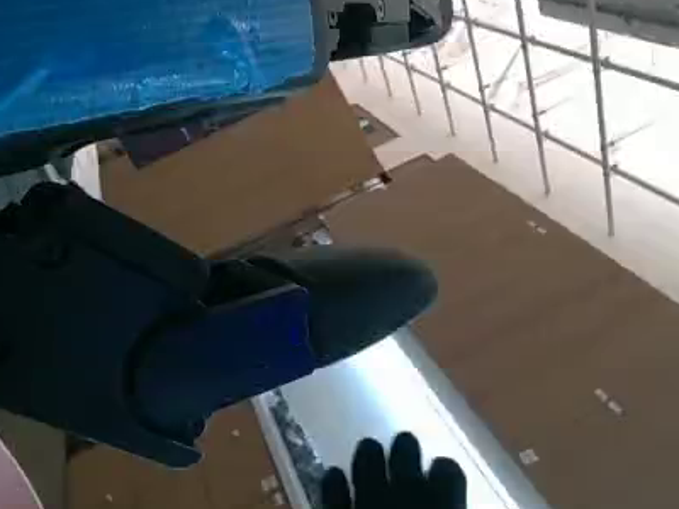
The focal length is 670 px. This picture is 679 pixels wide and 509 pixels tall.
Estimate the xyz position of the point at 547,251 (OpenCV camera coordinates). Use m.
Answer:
(0.907, -0.014, 2.927)

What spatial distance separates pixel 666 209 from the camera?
10.941 feet

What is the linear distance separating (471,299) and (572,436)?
79.4 centimetres

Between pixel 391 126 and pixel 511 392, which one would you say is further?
pixel 391 126

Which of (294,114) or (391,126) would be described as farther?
(391,126)

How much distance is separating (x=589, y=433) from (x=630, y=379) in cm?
26.2

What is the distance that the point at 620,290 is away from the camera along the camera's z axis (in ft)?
8.586

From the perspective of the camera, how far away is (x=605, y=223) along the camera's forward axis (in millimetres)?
3446

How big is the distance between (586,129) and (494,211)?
826 millimetres

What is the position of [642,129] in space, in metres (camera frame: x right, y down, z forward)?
(1.485, -0.613, 3.245)

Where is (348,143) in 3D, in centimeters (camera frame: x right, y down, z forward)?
(5.4, -64.2, 380.8)

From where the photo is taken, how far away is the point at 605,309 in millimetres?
2560

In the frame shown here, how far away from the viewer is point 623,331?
96.63 inches

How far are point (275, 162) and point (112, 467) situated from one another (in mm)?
1790

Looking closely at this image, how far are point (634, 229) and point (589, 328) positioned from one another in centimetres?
104.7

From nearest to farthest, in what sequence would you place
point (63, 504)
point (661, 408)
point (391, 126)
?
point (661, 408), point (63, 504), point (391, 126)

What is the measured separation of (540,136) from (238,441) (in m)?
2.425

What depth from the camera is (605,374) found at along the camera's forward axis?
2.330 meters

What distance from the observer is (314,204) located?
379.6cm

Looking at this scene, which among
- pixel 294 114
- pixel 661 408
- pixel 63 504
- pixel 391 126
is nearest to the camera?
pixel 661 408

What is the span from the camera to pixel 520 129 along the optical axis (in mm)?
4140

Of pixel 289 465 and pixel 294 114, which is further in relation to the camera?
pixel 294 114

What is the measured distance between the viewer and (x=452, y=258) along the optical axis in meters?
3.104
